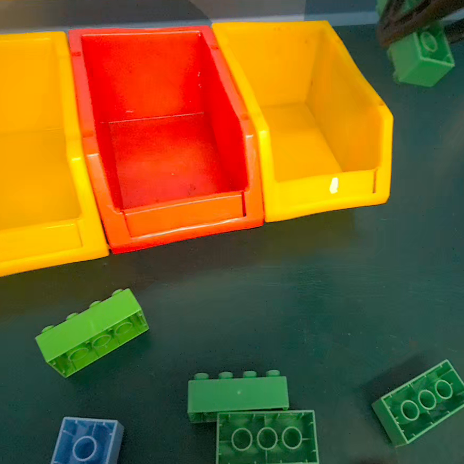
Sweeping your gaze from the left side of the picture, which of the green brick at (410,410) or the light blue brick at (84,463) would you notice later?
the green brick

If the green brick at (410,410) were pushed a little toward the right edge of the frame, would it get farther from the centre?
yes

